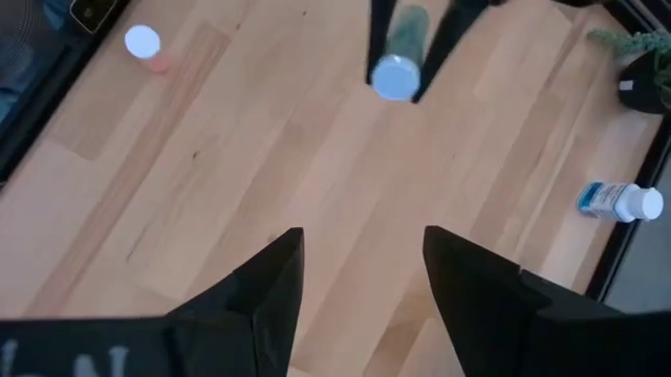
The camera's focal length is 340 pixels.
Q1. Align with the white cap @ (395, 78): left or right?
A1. Right, no doubt.

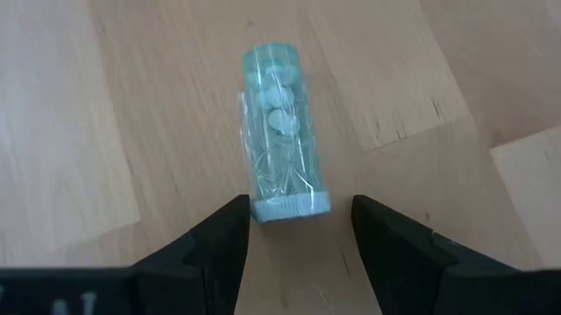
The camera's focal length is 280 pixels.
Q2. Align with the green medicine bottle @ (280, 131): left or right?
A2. Left, no doubt.

